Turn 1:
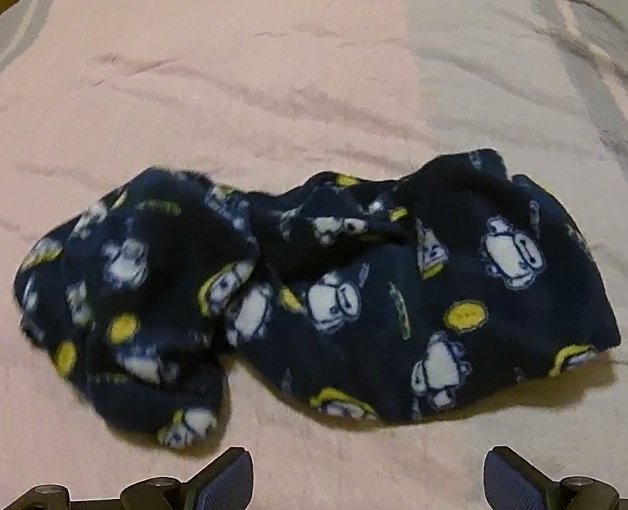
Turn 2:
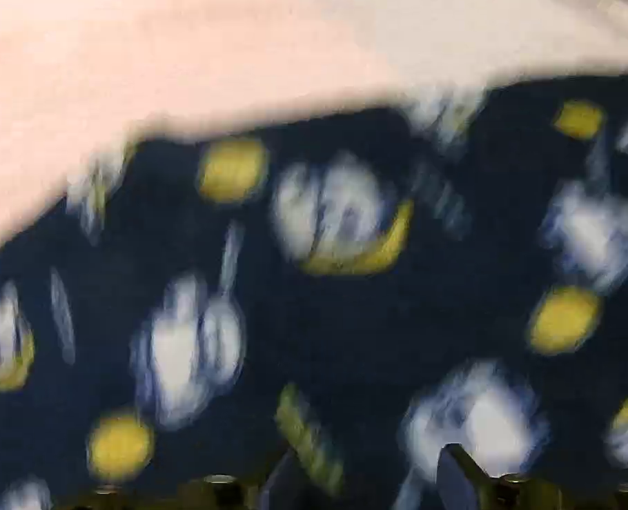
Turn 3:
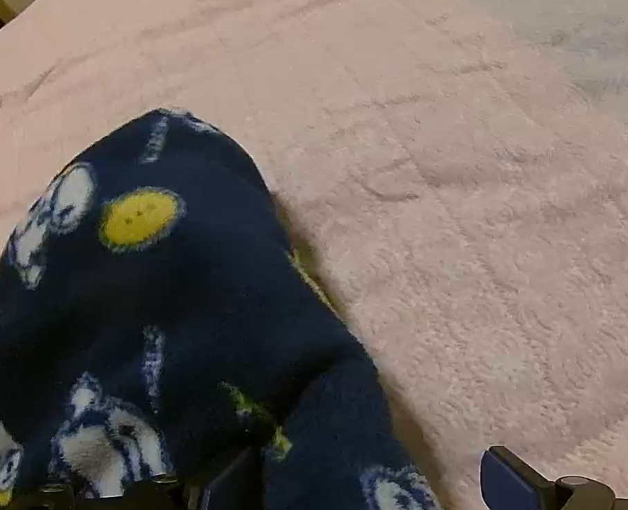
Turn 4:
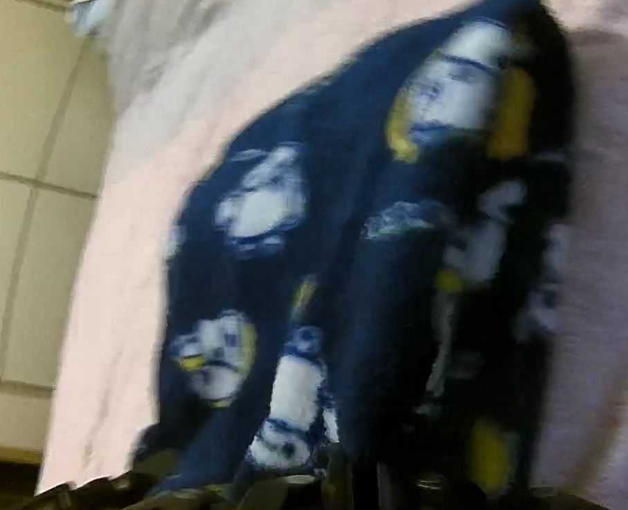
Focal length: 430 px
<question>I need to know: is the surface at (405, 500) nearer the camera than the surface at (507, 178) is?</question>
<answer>yes</answer>
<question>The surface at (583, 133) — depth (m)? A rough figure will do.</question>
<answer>That's 0.14 meters.</answer>
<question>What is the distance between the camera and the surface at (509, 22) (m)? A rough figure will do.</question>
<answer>I'd say 0.13 meters.</answer>
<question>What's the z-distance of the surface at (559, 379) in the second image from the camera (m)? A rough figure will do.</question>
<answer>Somewhere near 0.14 meters.</answer>
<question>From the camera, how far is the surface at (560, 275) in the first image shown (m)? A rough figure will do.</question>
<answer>0.28 meters from the camera.</answer>
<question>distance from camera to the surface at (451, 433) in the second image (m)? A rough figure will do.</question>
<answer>The depth is 0.13 meters.</answer>
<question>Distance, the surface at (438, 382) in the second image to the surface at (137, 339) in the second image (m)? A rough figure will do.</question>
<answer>That's roughly 0.11 meters.</answer>
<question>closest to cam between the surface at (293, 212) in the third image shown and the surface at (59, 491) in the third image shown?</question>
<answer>It's the surface at (59, 491) in the third image shown.</answer>
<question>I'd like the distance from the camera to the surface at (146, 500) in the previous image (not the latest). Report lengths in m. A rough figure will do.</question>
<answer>Roughly 0.08 meters from the viewpoint.</answer>
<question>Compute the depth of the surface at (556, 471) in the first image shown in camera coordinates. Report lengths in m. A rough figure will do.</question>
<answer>I'd say 0.27 meters.</answer>
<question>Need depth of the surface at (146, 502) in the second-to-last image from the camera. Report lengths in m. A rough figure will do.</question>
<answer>0.08 meters or so.</answer>
